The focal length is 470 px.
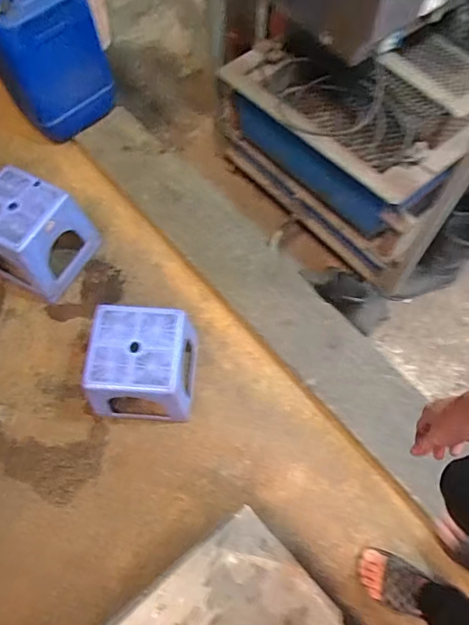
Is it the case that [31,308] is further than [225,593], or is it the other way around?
[31,308]

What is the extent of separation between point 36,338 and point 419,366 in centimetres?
115.1

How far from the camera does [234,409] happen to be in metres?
1.24

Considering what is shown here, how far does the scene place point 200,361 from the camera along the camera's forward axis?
128.4 centimetres

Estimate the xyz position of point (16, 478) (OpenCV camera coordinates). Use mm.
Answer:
(-562, 431, 1177)

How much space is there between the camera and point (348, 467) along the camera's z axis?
3.829 ft

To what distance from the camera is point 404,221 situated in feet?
4.03

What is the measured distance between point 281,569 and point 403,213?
0.90 metres

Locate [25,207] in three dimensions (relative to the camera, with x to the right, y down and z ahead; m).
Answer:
(-0.554, -0.276, 1.245)

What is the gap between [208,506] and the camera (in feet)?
3.71

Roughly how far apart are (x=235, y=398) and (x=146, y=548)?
42.5 centimetres

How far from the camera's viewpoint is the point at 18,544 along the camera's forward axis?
3.658 feet

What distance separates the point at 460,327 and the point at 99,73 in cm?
140.9

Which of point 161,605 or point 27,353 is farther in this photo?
point 27,353

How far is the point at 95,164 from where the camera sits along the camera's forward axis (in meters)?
1.57

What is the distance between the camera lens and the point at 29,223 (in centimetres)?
122.4

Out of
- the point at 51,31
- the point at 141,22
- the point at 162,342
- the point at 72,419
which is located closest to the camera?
the point at 162,342

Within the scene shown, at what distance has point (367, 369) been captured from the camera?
1.23 meters

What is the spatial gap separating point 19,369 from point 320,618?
3.174ft

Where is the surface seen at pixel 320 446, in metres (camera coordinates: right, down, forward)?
(0.222, 0.348, 1.192)

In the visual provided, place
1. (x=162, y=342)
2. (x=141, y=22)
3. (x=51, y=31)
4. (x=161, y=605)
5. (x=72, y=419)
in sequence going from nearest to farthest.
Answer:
(x=161, y=605), (x=162, y=342), (x=72, y=419), (x=51, y=31), (x=141, y=22)

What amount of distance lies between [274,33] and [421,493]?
1.58 m

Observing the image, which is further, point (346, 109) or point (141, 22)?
point (141, 22)
